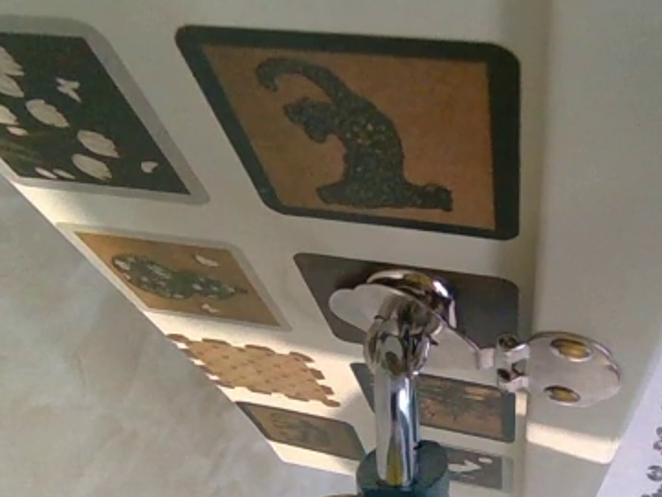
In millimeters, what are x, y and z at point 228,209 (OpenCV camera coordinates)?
(-12, -5, 91)

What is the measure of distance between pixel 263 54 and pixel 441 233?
0.091 feet

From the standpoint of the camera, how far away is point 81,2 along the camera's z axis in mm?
67

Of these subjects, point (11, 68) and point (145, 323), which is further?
point (145, 323)

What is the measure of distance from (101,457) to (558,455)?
0.310ft

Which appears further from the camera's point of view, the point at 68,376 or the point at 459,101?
the point at 68,376

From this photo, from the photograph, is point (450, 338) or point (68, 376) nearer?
point (450, 338)

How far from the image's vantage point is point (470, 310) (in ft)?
0.30

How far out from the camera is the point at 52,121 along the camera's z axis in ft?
0.28

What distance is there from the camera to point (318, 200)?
82 mm

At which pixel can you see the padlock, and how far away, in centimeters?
(402,481), 8.0 centimeters

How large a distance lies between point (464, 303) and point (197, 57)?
4.4 centimetres

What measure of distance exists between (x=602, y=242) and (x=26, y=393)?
0.10m

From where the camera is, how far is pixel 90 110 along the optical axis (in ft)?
0.27

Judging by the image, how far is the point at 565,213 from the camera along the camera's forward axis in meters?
0.07

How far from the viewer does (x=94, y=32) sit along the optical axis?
70mm

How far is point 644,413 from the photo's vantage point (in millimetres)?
611

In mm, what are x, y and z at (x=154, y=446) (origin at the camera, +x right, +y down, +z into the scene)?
(-42, 47, 174)

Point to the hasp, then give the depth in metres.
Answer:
[562, 367], 0.095 metres
